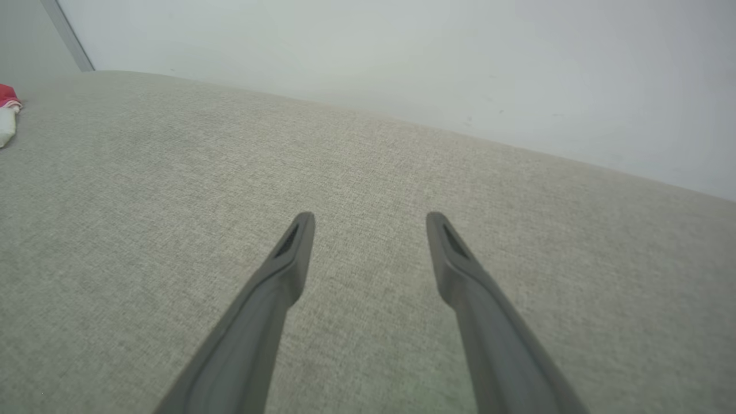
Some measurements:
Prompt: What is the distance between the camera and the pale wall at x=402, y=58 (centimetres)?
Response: 40.3 cm

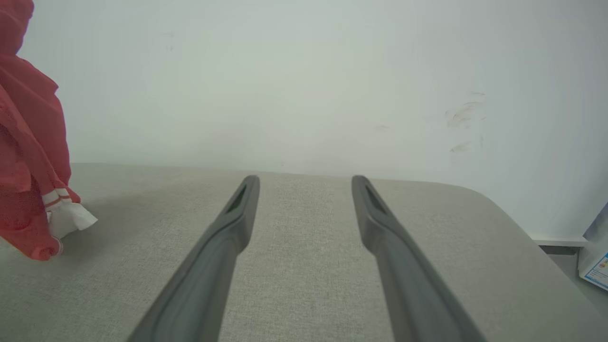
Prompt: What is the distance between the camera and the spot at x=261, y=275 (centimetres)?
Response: 27.5 cm

